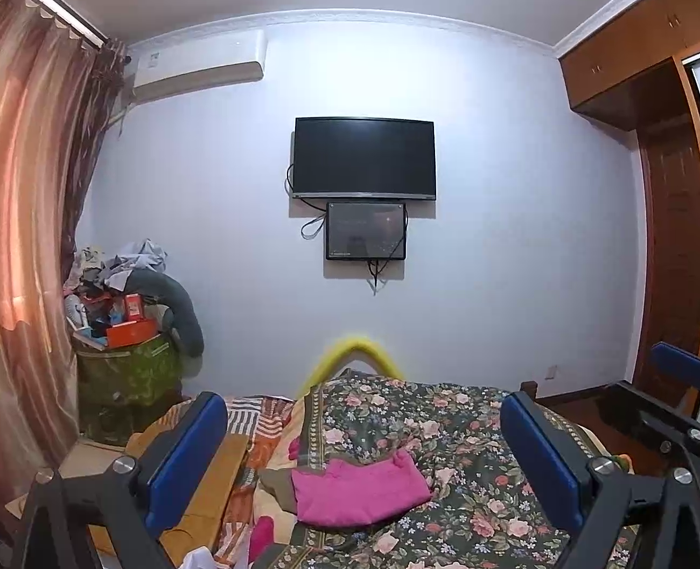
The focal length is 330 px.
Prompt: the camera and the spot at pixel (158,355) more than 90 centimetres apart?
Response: Yes.

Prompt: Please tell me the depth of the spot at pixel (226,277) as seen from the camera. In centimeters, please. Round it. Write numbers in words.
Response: One hundred sixty-nine centimetres.

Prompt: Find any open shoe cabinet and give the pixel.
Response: No open shoe cabinet in view.

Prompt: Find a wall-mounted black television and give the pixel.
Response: (365,159)

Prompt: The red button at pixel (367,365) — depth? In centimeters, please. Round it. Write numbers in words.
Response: Can't see any red button.

